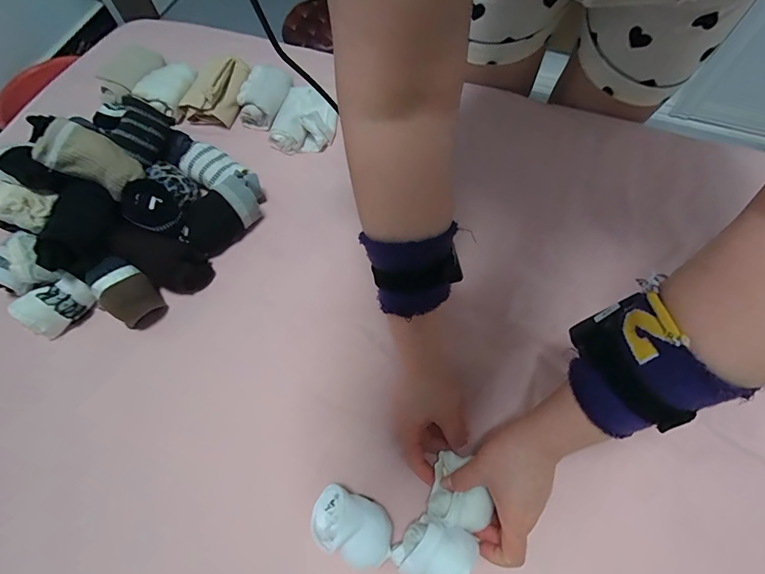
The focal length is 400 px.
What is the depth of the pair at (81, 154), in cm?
46.7
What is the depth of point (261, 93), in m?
0.596
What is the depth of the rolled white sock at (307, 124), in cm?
60.4
